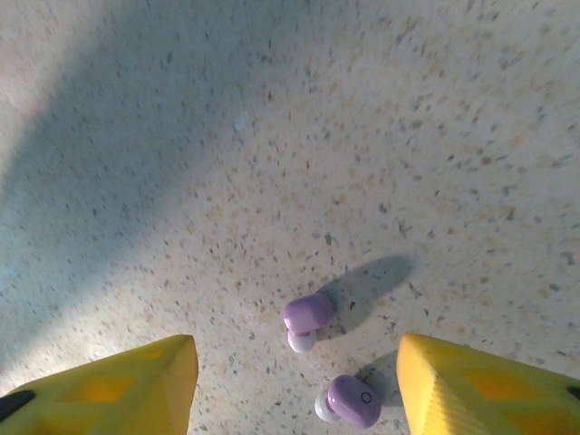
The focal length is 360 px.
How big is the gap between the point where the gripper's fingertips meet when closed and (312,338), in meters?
0.058

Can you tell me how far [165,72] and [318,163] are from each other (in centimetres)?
10.9

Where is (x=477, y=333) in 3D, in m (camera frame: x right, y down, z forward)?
(0.068, 0.041, 0.128)

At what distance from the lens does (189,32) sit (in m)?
0.190

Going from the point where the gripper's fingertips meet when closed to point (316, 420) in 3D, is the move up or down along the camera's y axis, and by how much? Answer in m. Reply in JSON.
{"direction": "down", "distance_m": 0.053}

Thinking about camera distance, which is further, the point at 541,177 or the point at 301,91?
the point at 301,91

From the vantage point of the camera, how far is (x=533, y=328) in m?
0.121

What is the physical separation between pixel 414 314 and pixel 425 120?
76mm

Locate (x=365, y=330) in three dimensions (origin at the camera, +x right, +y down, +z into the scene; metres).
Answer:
(0.031, 0.045, 0.146)

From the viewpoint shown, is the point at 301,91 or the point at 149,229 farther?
the point at 149,229

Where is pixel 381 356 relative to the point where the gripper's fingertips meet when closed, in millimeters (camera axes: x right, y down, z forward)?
(35, 20, 50)

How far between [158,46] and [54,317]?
189mm

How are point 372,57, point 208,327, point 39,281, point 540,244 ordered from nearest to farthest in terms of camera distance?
point 540,244, point 372,57, point 208,327, point 39,281

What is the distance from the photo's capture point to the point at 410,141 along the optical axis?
14.0cm

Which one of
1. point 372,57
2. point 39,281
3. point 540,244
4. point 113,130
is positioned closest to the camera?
point 540,244

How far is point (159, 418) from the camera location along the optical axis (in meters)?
0.070

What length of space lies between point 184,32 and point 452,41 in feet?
0.451

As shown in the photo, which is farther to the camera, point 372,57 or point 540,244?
point 372,57

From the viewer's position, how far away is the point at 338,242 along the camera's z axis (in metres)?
0.152

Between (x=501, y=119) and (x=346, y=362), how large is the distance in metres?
0.112

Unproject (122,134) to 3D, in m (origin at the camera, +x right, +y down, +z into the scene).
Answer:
(-0.101, -0.052, 0.212)

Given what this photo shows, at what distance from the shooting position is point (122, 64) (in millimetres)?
213

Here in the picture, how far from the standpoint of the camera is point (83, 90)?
229mm

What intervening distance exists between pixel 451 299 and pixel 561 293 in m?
0.034

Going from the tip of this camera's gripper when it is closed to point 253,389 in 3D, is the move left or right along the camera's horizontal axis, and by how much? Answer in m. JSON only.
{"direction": "left", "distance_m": 0.020}

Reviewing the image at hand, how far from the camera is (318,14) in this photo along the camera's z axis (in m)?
0.157

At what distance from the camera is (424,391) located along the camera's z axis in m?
0.076
